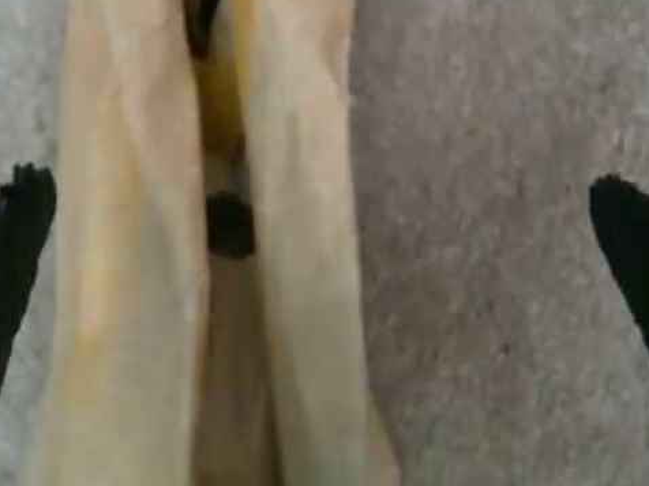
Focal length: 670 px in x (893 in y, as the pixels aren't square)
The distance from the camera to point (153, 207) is 12.8 cm.
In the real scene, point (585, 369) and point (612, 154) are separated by 4.1 cm, point to point.
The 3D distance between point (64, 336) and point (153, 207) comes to 4.1 cm.
